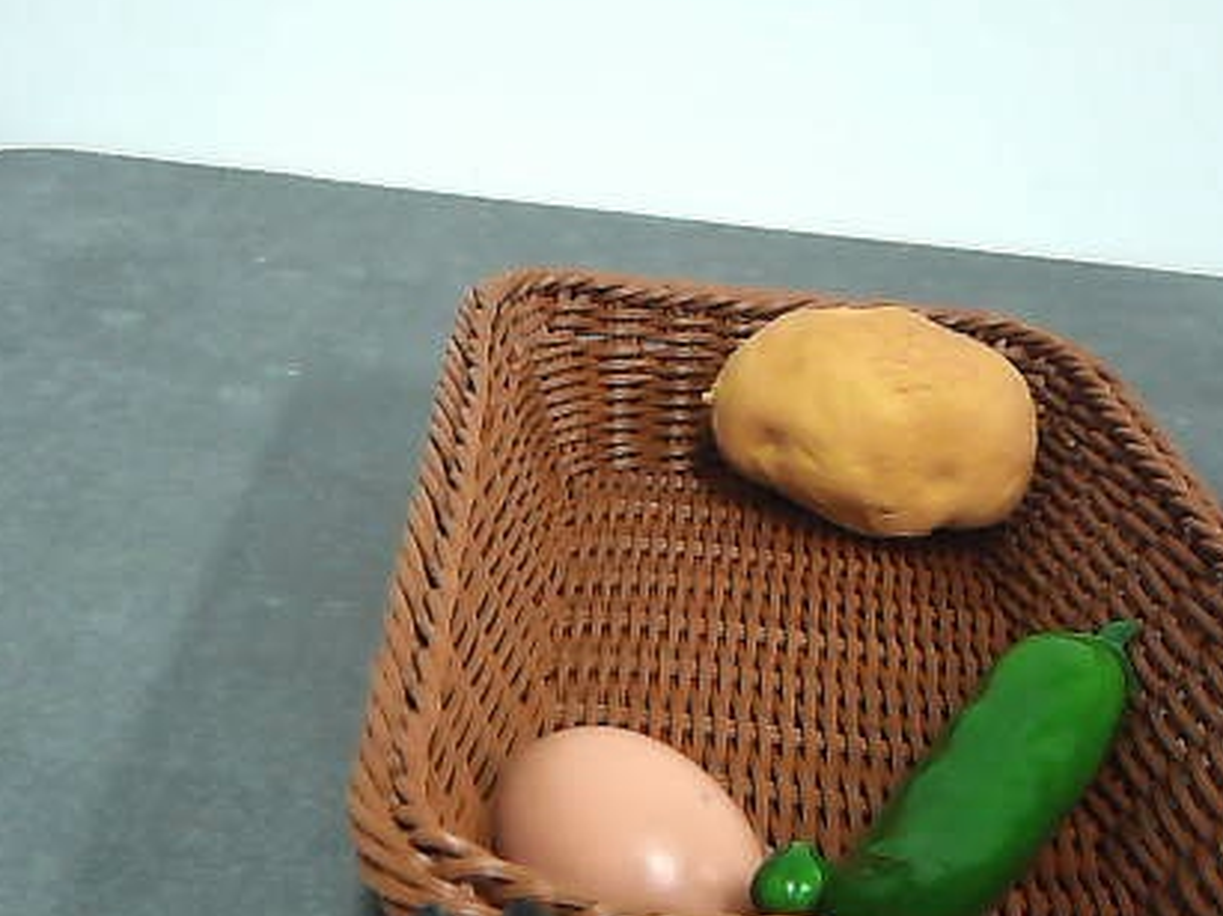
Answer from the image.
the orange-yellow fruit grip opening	63 millimetres
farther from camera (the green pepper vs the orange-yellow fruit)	the orange-yellow fruit
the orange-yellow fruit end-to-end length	91 millimetres
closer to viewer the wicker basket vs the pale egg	the pale egg
